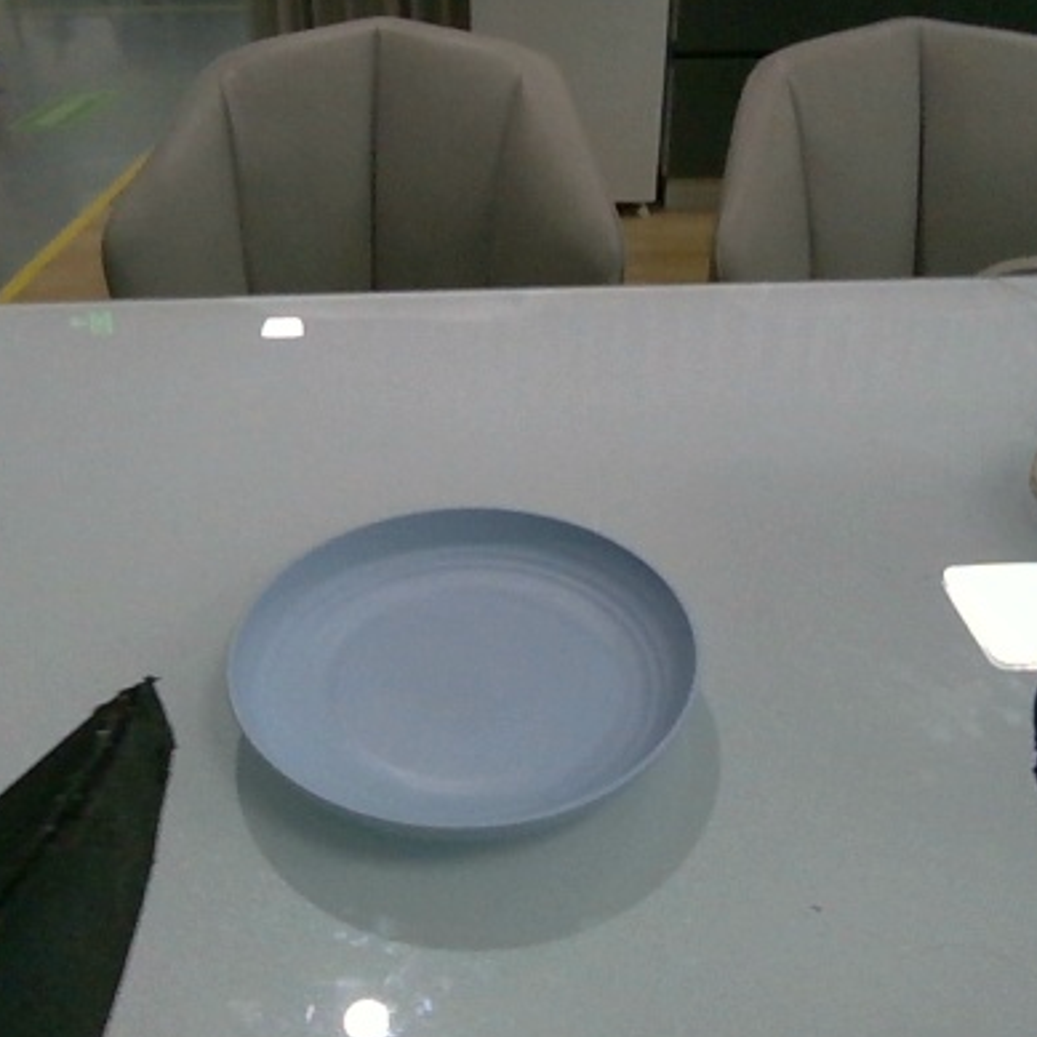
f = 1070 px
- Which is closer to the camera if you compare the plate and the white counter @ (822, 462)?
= plate
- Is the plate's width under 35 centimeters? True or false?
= true
